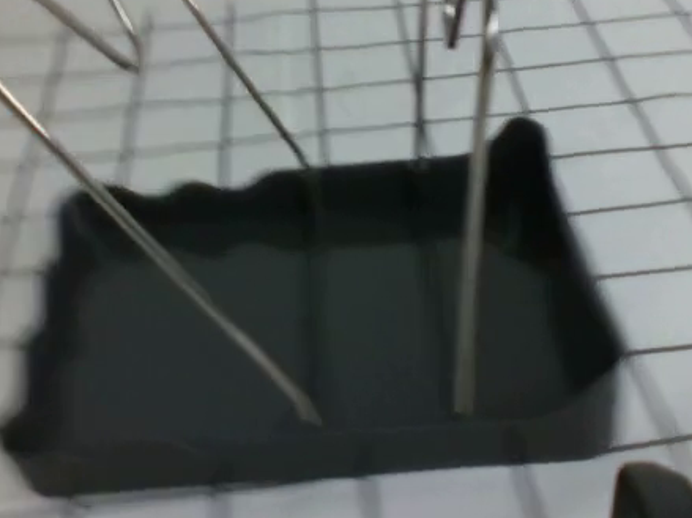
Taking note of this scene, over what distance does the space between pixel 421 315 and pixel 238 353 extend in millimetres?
70

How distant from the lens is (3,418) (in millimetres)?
322

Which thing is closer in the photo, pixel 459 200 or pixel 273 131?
pixel 459 200

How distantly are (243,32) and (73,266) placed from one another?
20.2 centimetres

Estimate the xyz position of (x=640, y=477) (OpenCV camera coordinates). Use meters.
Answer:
(0.033, 0.025, 0.110)

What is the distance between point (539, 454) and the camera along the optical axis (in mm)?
301

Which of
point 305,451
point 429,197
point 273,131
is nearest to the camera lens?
point 305,451

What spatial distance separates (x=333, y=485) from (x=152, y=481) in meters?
0.060

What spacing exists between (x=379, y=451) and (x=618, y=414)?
0.081 m

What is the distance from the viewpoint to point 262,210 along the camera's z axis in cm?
40.1

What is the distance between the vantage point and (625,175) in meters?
0.412

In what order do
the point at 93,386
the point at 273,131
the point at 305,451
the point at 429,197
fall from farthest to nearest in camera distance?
the point at 273,131, the point at 429,197, the point at 93,386, the point at 305,451

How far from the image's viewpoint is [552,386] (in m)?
0.327

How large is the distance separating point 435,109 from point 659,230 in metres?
0.127

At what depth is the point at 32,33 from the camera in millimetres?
556

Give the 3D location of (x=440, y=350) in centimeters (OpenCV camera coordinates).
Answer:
(3.4, 3.3, 34.4)

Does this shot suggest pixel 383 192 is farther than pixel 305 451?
Yes

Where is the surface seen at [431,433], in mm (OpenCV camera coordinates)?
(26, 54, 295)

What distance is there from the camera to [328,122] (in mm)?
463

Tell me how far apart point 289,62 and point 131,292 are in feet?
0.590

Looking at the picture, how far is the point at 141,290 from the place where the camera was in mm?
383

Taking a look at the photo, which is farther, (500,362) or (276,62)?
(276,62)

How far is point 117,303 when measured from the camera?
1.242 feet
